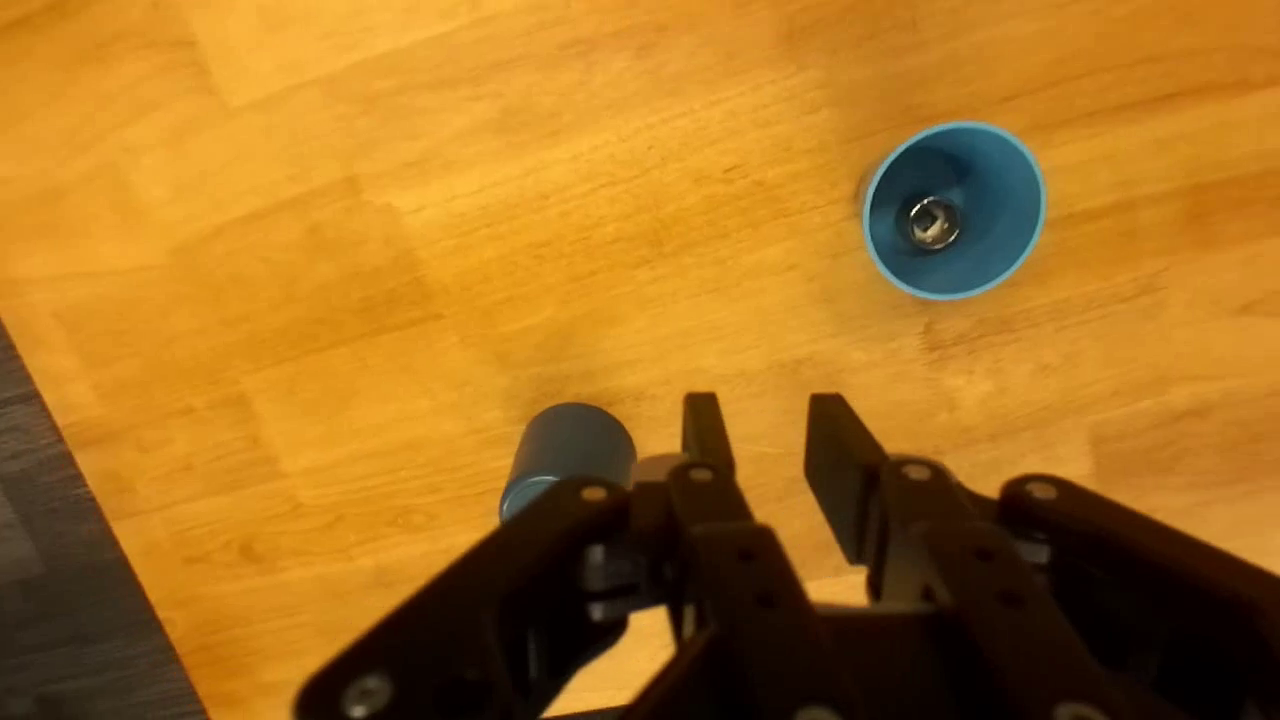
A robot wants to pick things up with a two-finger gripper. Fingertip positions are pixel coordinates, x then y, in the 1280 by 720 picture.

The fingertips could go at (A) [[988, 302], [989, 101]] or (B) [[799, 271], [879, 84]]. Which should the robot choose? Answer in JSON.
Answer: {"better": "A", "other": "slips"}

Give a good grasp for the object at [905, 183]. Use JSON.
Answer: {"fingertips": [[873, 281], [946, 114]]}

